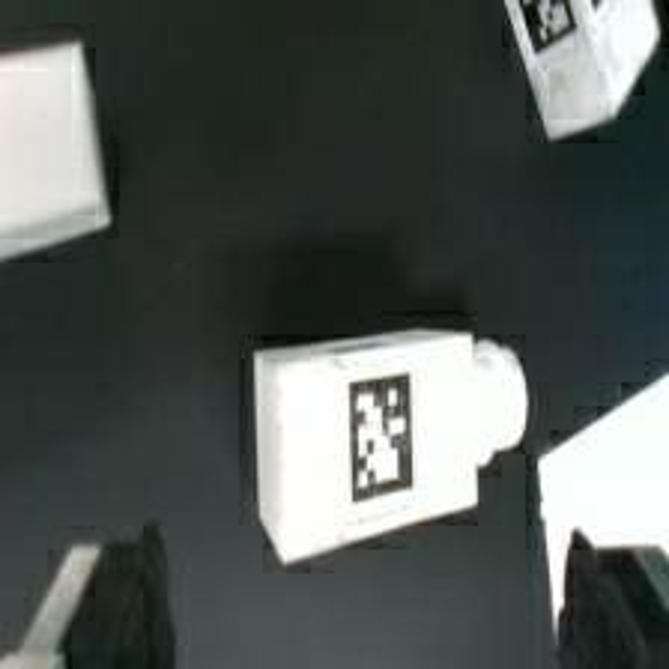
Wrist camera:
[request] Say which is more distant from the camera: point [31, 213] or point [207, 117].
[reply] point [207, 117]
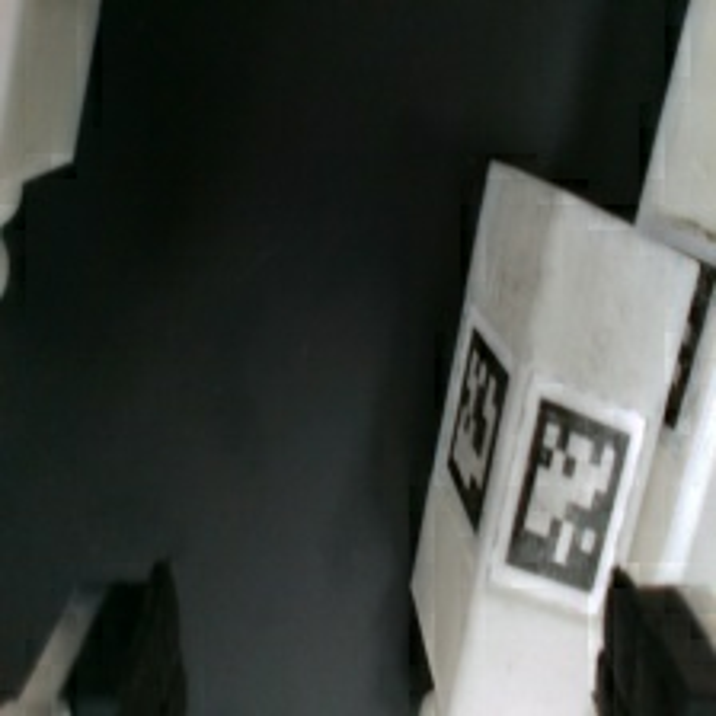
[request] Say which is more distant from the camera: point [672, 353] or point [455, 429].
[reply] point [455, 429]
